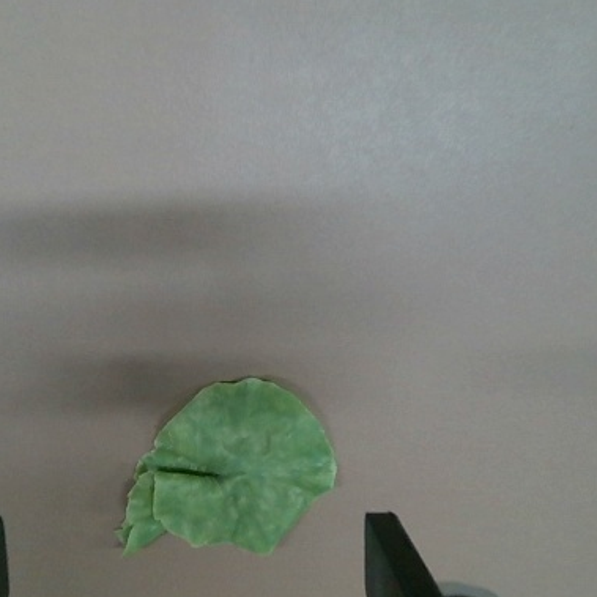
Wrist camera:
The span of the leaf at <243, 460> from edge to edge is 11cm.
Looking through the camera, the leaf at <243, 460> is about 37cm away.
